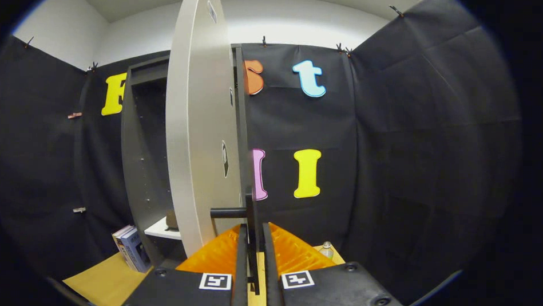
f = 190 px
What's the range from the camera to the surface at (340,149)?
approximately 114.3 centimetres
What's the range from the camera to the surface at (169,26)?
approximately 97.7 centimetres
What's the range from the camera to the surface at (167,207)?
approximately 67.0 centimetres
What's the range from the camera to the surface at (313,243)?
approximately 112.0 centimetres
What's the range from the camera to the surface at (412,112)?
approximately 73.1 centimetres
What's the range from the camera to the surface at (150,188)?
approximately 61.5 centimetres
